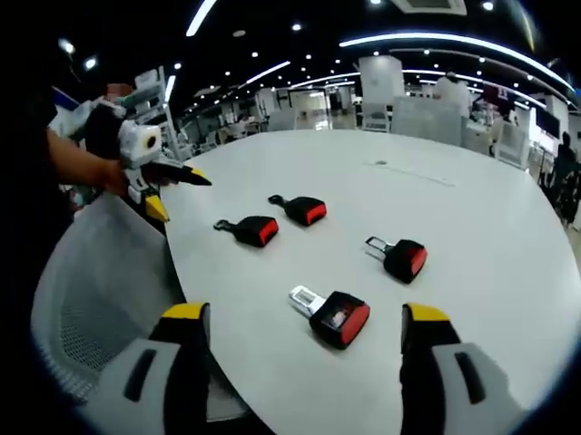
more remote of the spot at (378, 93) and the spot at (251, 105) ... spot at (251, 105)
depth reading for the spot at (248, 130) (meters) ... 5.2
measured depth of the spot at (333, 95) (meters) ... 5.1
